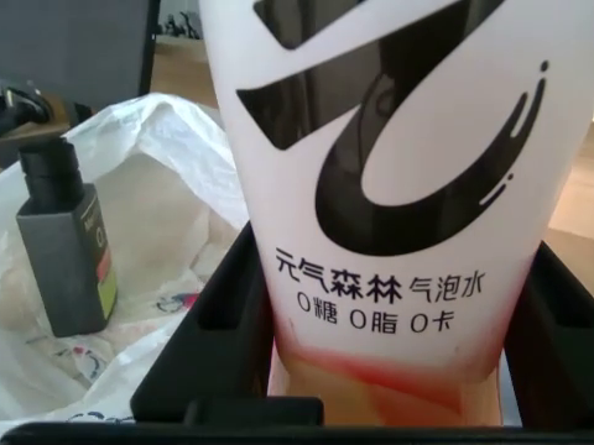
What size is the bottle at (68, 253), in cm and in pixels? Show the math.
Physical size ≈ 13.9 cm
Opposite edges: (41, 143), (88, 333)
Size in the image = √((88 − 41)² + (333 − 143)²) = 196 px
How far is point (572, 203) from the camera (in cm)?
51.3
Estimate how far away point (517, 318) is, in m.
0.09
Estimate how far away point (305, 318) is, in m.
0.08
